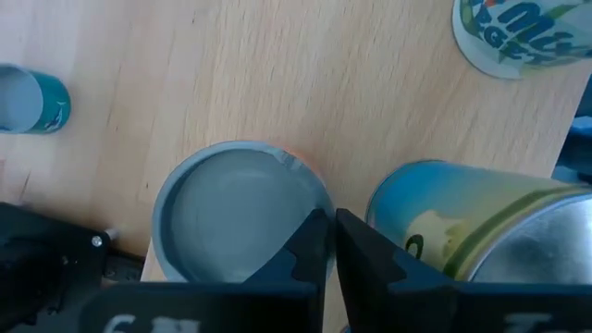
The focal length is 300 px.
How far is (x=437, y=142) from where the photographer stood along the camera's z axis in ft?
0.502

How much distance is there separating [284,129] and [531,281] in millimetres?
116

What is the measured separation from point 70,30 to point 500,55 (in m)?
0.370

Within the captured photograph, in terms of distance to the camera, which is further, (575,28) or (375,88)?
(375,88)

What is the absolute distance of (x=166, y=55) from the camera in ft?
0.975

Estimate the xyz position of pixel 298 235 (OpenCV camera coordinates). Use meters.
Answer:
(0.000, 0.018, 0.081)

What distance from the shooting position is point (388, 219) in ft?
0.401

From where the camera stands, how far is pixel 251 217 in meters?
0.124

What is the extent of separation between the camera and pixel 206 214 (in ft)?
0.411

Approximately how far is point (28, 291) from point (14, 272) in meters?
0.024

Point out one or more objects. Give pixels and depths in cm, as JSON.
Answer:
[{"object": "shelf", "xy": [371, 102], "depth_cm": 15.2}]

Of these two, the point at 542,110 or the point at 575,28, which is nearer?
the point at 575,28

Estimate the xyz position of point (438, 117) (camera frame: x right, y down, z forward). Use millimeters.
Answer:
(72, -27, 152)

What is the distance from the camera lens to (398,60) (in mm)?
150

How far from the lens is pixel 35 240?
0.956 feet

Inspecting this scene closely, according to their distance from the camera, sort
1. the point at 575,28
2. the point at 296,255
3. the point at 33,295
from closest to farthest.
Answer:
the point at 296,255
the point at 575,28
the point at 33,295

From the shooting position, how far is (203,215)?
0.125 metres

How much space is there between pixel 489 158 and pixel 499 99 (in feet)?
0.100
